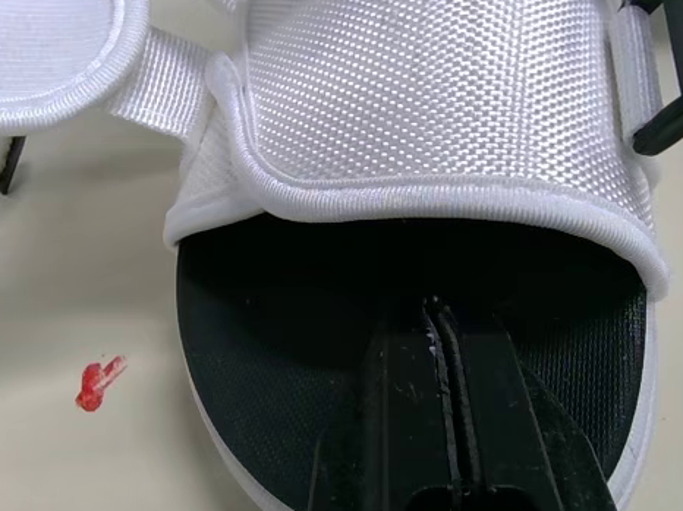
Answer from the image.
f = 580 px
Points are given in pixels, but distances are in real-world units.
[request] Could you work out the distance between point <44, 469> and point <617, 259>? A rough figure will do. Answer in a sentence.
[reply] The actual distance between point <44, 469> and point <617, 259> is close to 117 mm.
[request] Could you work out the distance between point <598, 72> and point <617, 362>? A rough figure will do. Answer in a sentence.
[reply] The actual distance between point <598, 72> and point <617, 362> is close to 50 mm.
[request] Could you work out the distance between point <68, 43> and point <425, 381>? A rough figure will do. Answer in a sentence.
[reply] The actual distance between point <68, 43> and point <425, 381> is close to 100 mm.
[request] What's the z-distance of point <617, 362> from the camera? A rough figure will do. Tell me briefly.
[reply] Measured from the camera, point <617, 362> is 93 mm away.
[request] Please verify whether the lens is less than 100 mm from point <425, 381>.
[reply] yes
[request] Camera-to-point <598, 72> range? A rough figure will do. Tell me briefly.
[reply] The depth of point <598, 72> is 97 mm.
